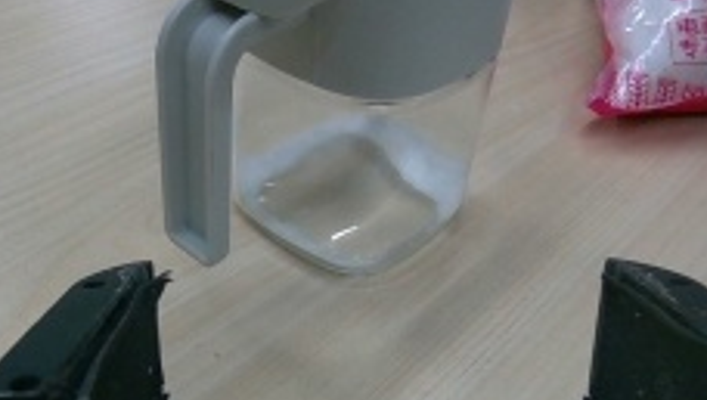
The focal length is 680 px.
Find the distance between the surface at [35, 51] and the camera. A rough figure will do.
The camera sees the surface at [35, 51] at a depth of 0.33 meters.
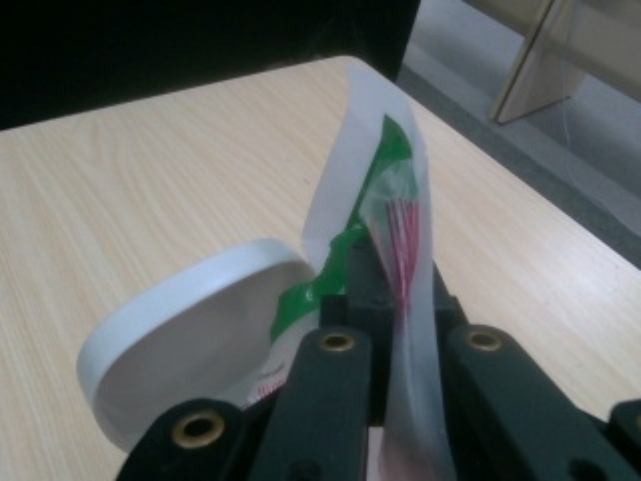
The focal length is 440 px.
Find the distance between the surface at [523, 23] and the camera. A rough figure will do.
The camera sees the surface at [523, 23] at a depth of 1.45 meters.
